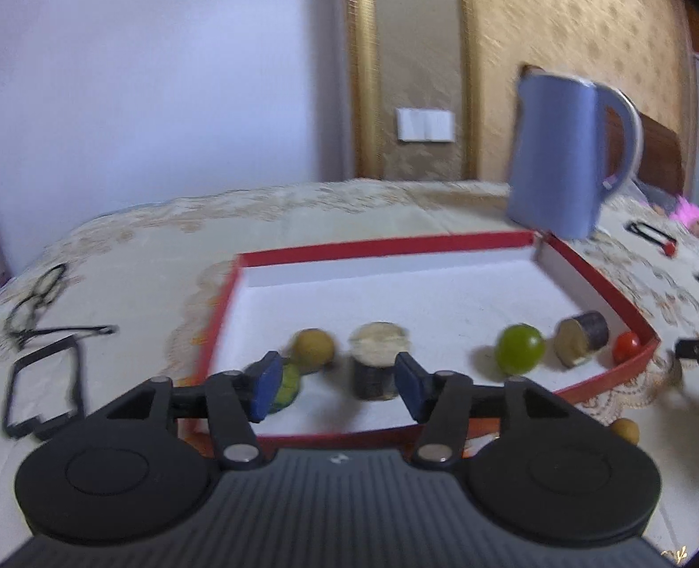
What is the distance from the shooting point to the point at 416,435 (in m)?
0.135

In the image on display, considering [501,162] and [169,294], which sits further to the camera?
[501,162]

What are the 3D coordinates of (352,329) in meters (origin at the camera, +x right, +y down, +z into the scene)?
(0.002, 0.033, 0.242)

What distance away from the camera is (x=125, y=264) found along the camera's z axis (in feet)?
1.166

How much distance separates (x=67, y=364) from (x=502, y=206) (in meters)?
0.609

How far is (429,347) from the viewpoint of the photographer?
0.223 metres

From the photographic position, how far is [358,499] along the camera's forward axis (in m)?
0.049

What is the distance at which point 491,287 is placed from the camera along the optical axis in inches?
11.13

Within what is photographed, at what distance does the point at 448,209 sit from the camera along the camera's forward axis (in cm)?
47.3

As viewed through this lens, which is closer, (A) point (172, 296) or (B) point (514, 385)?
(B) point (514, 385)

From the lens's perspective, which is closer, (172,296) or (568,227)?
(172,296)

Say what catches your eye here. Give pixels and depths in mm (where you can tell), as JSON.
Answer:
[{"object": "small tomato", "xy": [626, 346]}, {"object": "upright dark cylinder", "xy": [378, 361], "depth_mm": 172}, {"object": "green grape", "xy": [520, 348], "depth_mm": 184}, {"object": "red tray", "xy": [224, 317], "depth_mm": 221}, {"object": "worktop", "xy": [140, 264], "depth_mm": 354}, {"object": "tan ball", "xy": [313, 349], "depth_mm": 194}]

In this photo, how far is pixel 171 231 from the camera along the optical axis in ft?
1.433

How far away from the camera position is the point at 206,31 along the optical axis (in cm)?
61.5

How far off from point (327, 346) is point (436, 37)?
91.6cm

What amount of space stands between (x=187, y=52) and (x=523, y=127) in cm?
80.4

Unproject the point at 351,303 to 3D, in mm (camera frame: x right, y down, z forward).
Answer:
(2, 16, 269)

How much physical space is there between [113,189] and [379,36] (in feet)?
2.719
